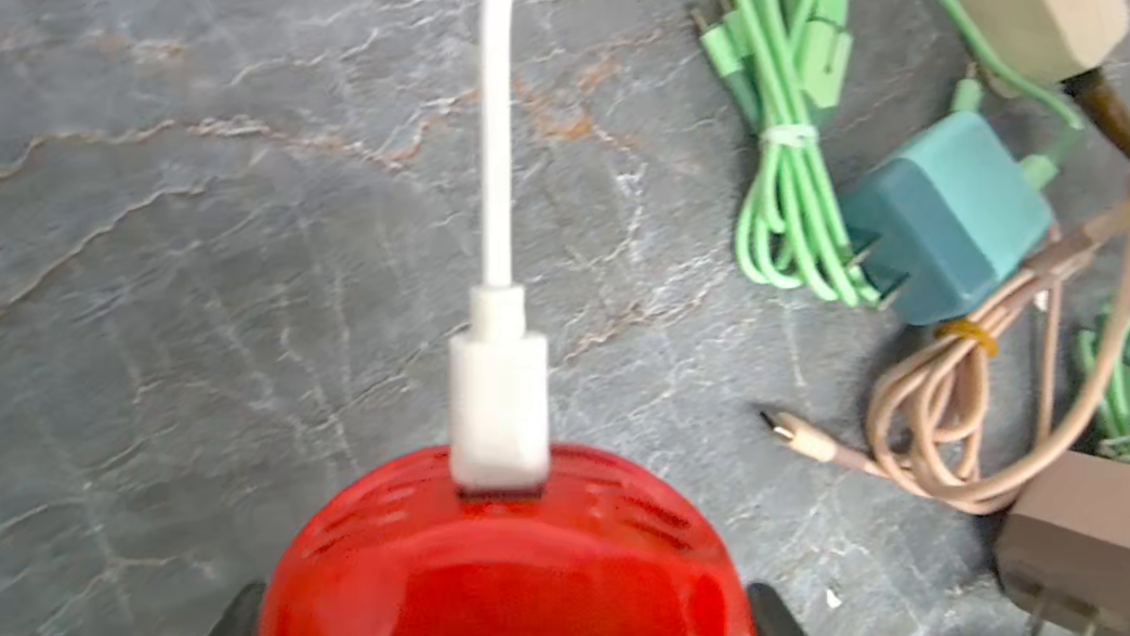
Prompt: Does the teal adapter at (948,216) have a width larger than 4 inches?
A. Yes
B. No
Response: B

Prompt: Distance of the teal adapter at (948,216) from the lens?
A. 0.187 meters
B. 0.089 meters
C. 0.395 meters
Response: A

